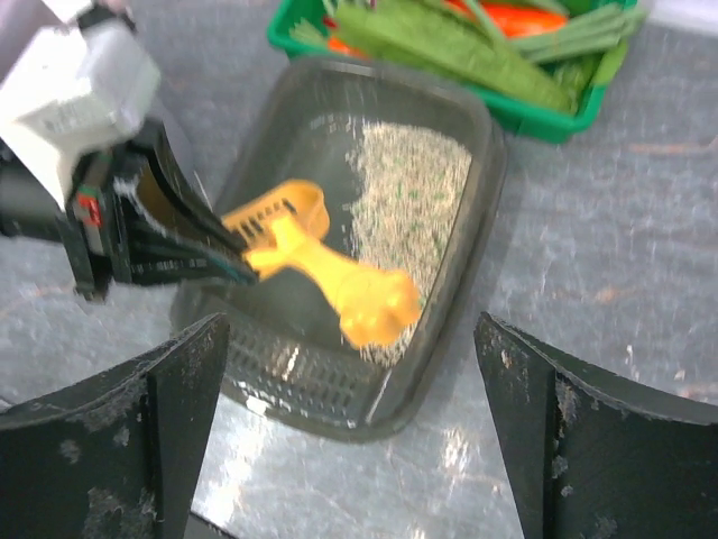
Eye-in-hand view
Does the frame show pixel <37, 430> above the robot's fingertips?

No.

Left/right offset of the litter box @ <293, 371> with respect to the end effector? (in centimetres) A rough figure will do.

5 cm left.

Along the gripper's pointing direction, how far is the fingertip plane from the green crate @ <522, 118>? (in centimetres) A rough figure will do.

Around 32 cm forward.

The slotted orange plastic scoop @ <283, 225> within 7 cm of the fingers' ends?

no

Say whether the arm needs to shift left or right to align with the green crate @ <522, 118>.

For the green crate @ <522, 118>, it's right.

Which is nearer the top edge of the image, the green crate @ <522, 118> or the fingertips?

The green crate @ <522, 118> is closer to the top edge than the fingertips.

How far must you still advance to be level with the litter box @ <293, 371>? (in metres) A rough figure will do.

About 0.10 m.

